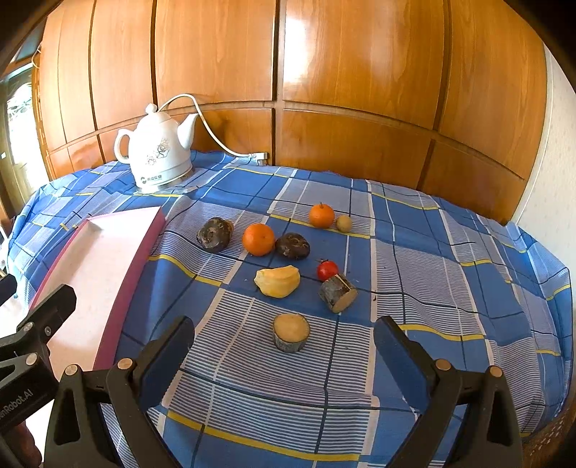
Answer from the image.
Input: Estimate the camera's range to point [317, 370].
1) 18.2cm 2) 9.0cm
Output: 1
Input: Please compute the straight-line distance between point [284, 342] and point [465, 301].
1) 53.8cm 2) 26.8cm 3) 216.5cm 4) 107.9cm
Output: 2
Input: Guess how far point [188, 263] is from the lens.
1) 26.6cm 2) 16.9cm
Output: 1
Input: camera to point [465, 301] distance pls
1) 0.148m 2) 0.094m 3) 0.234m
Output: 3
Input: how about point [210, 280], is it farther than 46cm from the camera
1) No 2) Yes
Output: 1
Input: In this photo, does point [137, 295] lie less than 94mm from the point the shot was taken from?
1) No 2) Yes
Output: 1
